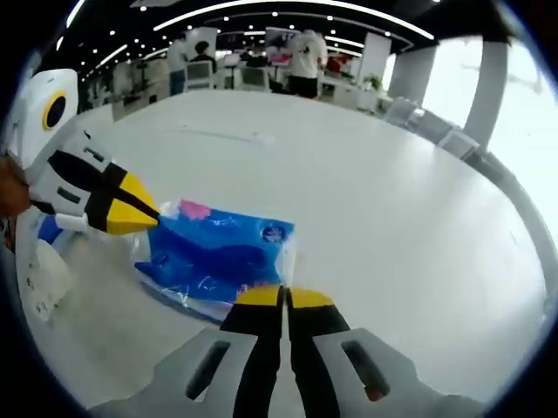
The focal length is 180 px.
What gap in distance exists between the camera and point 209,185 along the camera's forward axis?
0.237 m

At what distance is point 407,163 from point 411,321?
1.296ft

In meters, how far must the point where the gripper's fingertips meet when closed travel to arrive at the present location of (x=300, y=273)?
0.032

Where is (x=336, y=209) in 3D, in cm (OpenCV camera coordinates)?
(6.9, 0.5, 22.9)

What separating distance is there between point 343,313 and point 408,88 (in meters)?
5.179

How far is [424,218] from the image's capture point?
9.30 inches

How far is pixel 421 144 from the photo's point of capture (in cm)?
59.0

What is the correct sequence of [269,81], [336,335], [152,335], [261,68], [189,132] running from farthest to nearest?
1. [269,81]
2. [261,68]
3. [189,132]
4. [152,335]
5. [336,335]

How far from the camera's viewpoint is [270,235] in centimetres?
16.4

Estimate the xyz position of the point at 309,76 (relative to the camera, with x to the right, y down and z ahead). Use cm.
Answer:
(34.8, -172.1, 200.6)

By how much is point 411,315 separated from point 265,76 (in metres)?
2.504

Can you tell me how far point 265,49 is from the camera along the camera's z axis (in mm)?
2277

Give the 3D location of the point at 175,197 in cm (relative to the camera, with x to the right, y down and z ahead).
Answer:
(-14.0, -1.1, 21.3)

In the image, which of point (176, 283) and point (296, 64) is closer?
point (176, 283)

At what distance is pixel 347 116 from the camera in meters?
0.631

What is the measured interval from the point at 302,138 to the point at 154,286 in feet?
1.226

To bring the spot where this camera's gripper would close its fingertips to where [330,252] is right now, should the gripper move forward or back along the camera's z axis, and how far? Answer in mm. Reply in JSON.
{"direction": "forward", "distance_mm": 53}

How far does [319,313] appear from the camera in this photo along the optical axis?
2.86 inches

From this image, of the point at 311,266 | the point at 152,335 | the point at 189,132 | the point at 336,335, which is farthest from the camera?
the point at 189,132

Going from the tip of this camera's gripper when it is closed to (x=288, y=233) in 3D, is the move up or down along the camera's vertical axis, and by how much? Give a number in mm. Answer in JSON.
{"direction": "up", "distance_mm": 30}

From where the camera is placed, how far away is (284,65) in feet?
7.990

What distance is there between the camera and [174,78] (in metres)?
2.345

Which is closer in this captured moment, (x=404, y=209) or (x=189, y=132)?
(x=404, y=209)

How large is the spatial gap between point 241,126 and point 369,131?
39.8 cm

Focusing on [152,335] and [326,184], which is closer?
[152,335]

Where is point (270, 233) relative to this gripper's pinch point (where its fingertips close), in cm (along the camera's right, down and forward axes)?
(-2.2, -3.0, 3.8)

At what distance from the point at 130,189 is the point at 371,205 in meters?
0.285
